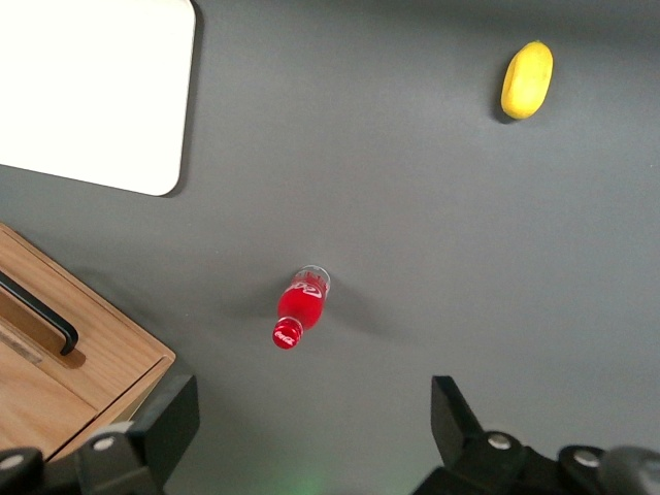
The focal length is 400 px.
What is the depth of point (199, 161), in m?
0.555
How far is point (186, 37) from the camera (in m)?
0.520
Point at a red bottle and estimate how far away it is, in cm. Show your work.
Pixel: (303, 299)
Endpoints: (279, 300), (321, 314)
Apparent span = √((321 − 279)² + (314 − 300)²) = 44 px
True span ≈ 5.1 cm
Distance from the camera = focal length × true span ÷ apparent span = 400 × 5.1 ÷ 44 = 46.4 cm
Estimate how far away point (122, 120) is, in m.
0.548
